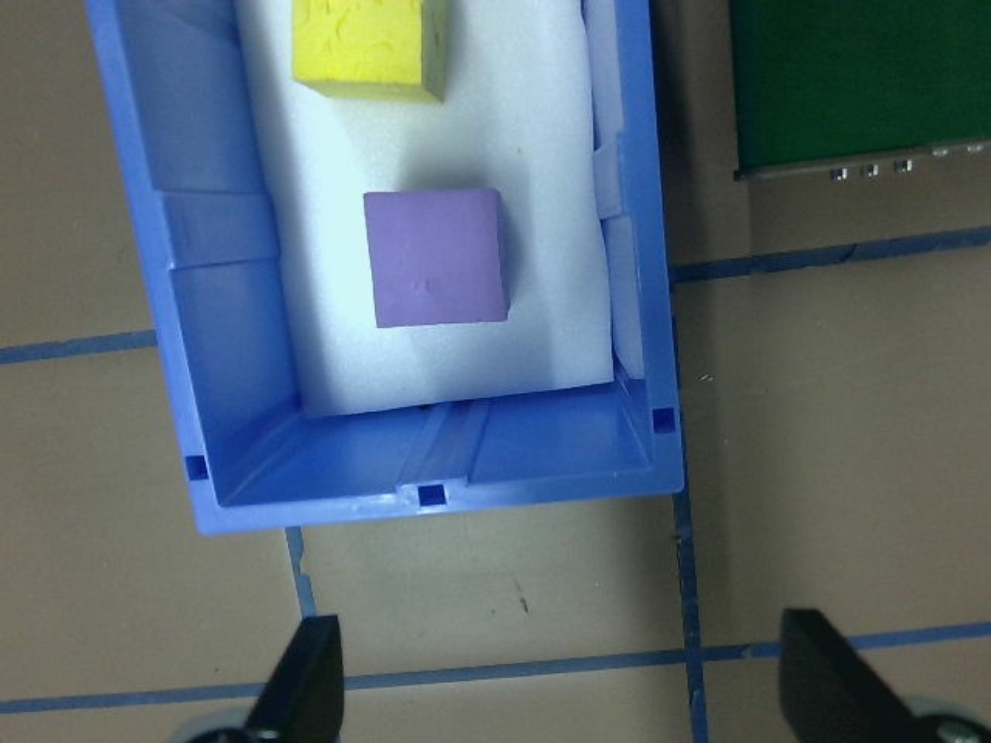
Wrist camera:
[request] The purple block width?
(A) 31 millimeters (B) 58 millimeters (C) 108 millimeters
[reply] B
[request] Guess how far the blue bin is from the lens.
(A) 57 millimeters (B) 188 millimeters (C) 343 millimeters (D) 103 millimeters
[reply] C
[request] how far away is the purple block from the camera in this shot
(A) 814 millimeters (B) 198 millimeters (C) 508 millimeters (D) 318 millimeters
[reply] D
